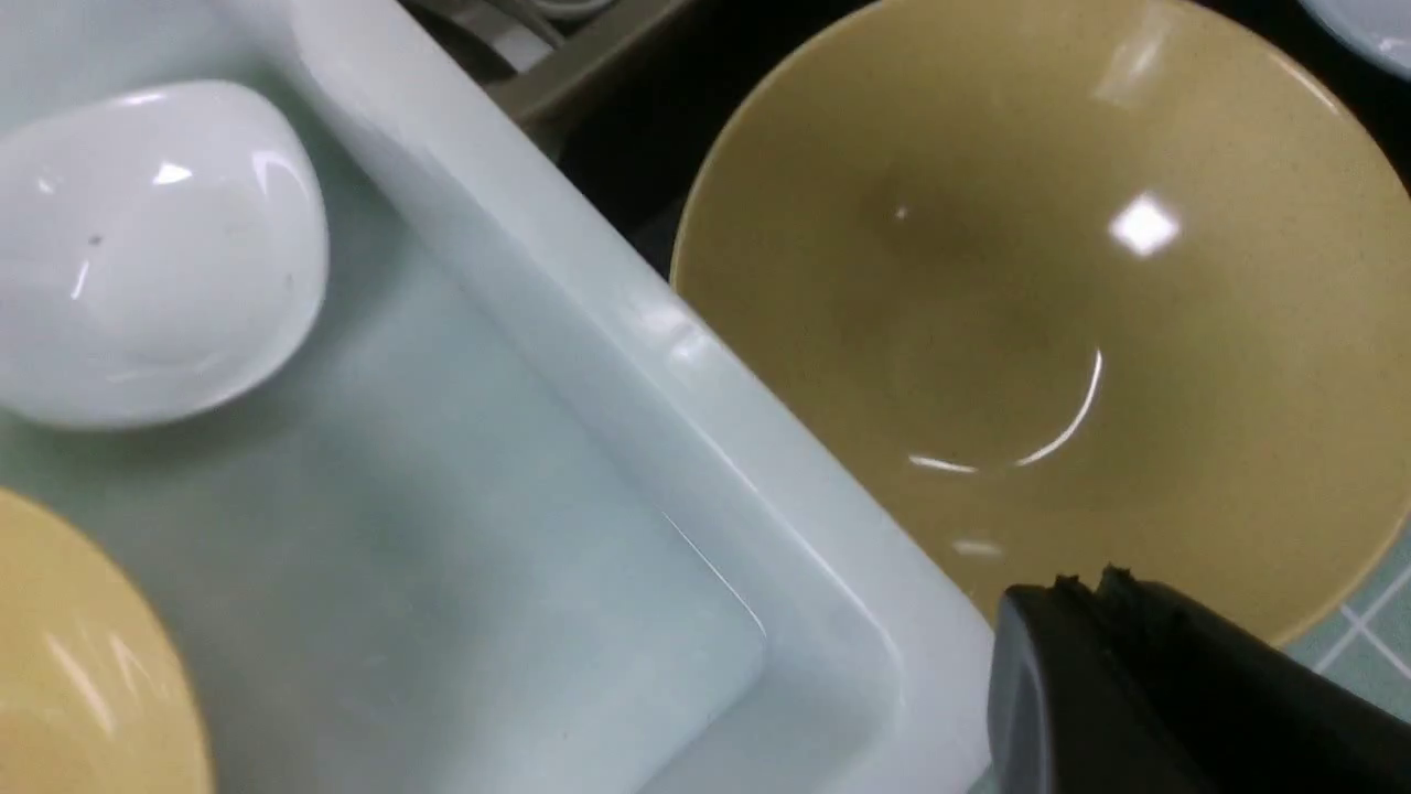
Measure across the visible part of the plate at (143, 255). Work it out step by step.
Physical size ≈ 12.6 cm
Edges: (164, 85), (164, 422)
Size in pixels = 422 - 85 = 337 px
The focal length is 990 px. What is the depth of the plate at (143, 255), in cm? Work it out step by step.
Distance = focal length × physical size / size in pixels = 990 × 12.6 / 337 = 37.0 cm
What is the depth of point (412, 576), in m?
0.361
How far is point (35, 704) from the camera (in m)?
0.313
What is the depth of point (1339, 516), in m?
0.297
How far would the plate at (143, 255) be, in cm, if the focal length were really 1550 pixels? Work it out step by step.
Distance = focal length × physical size / size in pixels = 1550 × 12.6 / 337 = 58.0 cm
